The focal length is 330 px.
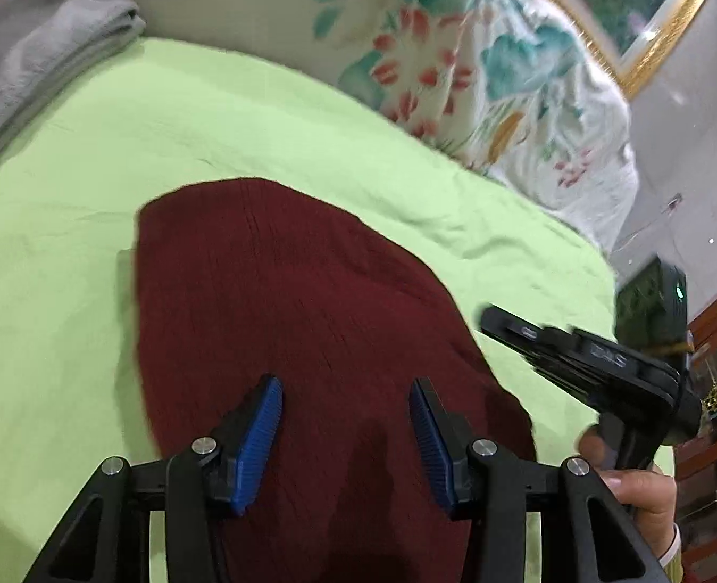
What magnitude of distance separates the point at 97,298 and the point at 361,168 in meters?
0.324

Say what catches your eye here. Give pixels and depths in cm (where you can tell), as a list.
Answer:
- light green bed sheet (61, 272)
- dark red knit sweater (290, 346)
- floral quilt (460, 59): 41.7 cm

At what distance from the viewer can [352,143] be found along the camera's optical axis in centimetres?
40.3

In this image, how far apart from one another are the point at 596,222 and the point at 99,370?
1.133 meters

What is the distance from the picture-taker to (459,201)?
0.494 meters

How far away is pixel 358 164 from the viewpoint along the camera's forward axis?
391mm

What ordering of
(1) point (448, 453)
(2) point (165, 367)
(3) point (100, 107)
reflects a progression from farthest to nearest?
(3) point (100, 107)
(2) point (165, 367)
(1) point (448, 453)

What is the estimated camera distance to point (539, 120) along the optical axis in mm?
552

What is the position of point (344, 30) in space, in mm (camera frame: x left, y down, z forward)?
(16, -383, 369)

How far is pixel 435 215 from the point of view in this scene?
435mm

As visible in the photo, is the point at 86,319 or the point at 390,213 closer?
the point at 86,319

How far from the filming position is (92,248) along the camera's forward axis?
0.174 metres

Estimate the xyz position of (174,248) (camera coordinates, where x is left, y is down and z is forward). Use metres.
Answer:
(0.106, -0.025, 0.168)

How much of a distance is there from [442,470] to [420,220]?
372mm

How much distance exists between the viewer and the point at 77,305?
0.151 metres

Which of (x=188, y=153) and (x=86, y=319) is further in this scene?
(x=188, y=153)

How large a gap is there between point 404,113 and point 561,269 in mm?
445

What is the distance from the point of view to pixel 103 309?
161 mm
